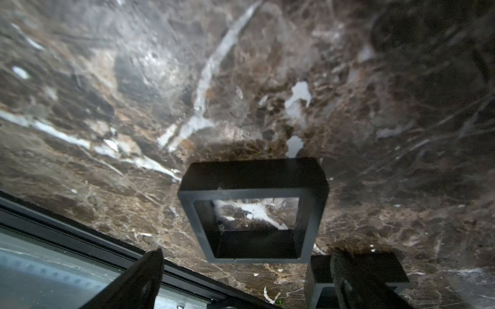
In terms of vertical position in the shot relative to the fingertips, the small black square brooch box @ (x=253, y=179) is further up.
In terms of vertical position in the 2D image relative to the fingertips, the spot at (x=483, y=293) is further down.
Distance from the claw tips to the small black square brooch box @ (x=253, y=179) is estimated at 0.044 m.
